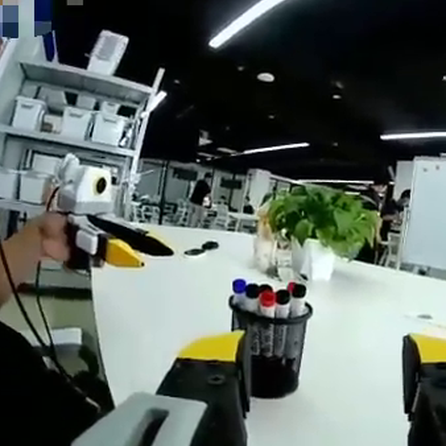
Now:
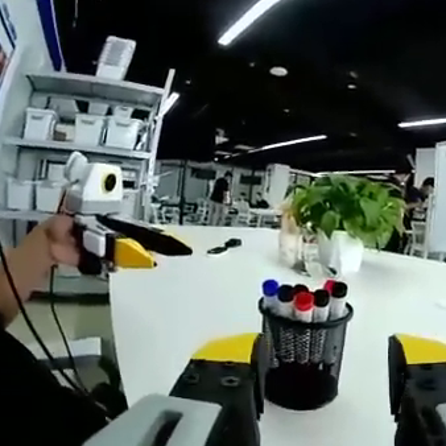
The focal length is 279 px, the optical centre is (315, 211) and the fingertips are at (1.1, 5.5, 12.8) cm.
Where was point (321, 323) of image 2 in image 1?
[283, 320]
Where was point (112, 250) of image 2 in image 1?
[104, 250]
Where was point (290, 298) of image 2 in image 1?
[256, 295]
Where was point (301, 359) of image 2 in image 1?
[266, 352]
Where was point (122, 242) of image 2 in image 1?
[113, 243]
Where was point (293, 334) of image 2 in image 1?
[258, 328]
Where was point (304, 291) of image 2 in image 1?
[269, 290]
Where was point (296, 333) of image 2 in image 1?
[260, 327]
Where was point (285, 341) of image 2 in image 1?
[252, 334]
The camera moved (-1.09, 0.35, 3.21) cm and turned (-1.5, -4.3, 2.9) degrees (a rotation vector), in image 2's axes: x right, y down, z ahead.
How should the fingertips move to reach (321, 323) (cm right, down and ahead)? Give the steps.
In image 1: (283, 320)
Lens distortion: too large to triangulate
Depth ≈ 21.2 cm
Right of the camera ≈ 0.4 cm
Down from the camera ≈ 9.1 cm
Offset = (right, down, depth) - fingertips = (0.4, 9.1, 21.2) - (1.1, 5.5, 12.8) = (-0.7, 3.6, 8.4) cm
Is that point where the fingertips would close? no
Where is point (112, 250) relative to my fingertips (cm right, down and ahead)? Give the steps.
In image 1: (104, 250)
Lens distortion: too large to triangulate
Depth ≈ 24.3 cm
Right of the camera ≈ -22.2 cm
Down from the camera ≈ 4.2 cm
Offset = (right, down, depth) - fingertips = (-22.2, 4.2, 24.3) - (1.1, 5.5, 12.8) = (-23.3, -1.3, 11.5) cm
Is that point where the fingertips would close? no
